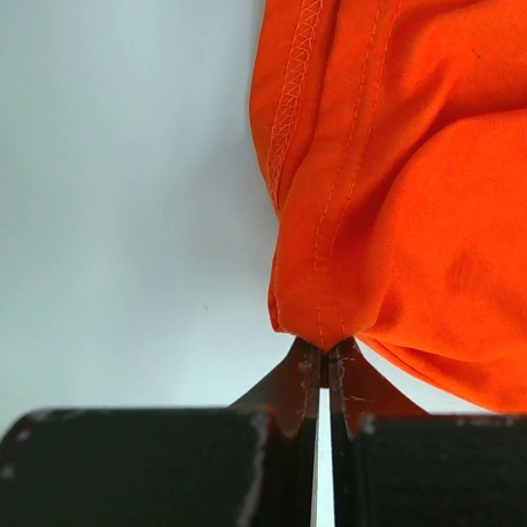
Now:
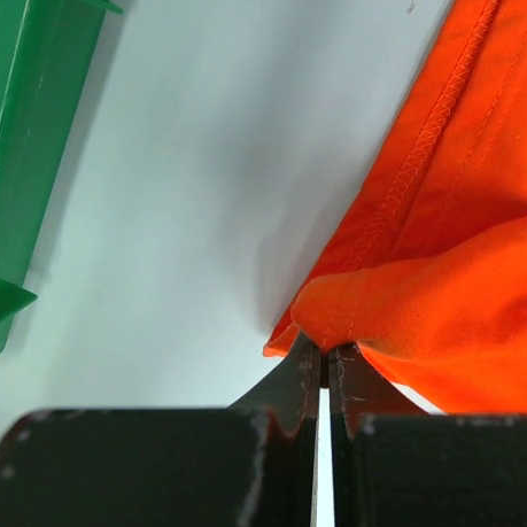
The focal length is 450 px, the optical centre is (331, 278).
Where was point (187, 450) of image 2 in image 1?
on the gripper
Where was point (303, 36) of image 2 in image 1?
out of view
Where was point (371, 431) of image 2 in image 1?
on the gripper
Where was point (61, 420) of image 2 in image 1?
on the gripper
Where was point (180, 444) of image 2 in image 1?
on the gripper
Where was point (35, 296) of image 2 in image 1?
out of view
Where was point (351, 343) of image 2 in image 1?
on the gripper
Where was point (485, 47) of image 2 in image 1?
out of view
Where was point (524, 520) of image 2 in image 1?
on the gripper
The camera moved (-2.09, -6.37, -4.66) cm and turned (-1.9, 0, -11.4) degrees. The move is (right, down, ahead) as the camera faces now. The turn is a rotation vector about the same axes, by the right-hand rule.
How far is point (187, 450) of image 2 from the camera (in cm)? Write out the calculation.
In image 1: it moves with the camera, so can't triangulate
Depth ≈ 3.3 cm
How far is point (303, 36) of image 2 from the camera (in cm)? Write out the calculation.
In image 1: out of view, so can't triangulate
Depth ≈ 16.3 cm
